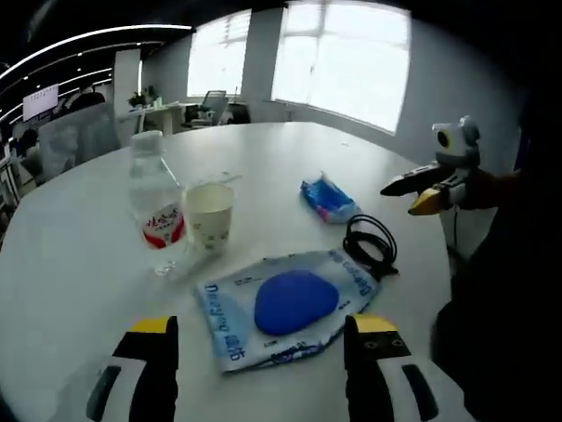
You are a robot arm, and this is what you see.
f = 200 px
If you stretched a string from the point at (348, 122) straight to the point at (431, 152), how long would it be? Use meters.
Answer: 0.963 meters
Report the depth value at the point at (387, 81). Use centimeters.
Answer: 144.6 centimeters
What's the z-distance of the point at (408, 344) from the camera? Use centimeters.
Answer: 16.8 centimeters
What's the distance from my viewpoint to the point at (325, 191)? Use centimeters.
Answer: 41.8 centimeters
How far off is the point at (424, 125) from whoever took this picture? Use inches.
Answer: 53.7 inches
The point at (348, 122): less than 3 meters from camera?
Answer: Yes
